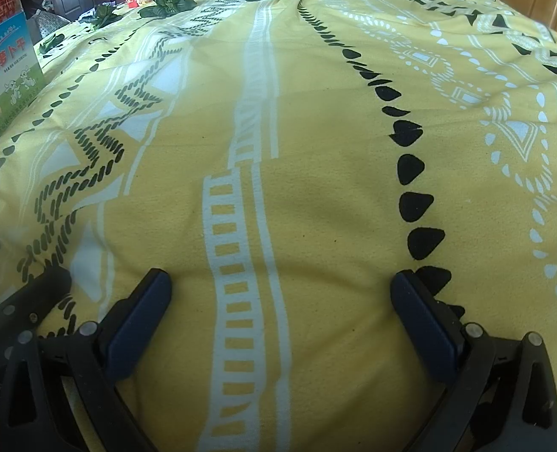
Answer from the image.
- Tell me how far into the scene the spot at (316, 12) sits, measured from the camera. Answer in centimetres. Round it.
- 32 centimetres
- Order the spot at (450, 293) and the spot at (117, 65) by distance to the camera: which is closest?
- the spot at (450, 293)
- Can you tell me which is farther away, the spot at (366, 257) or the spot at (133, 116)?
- the spot at (133, 116)
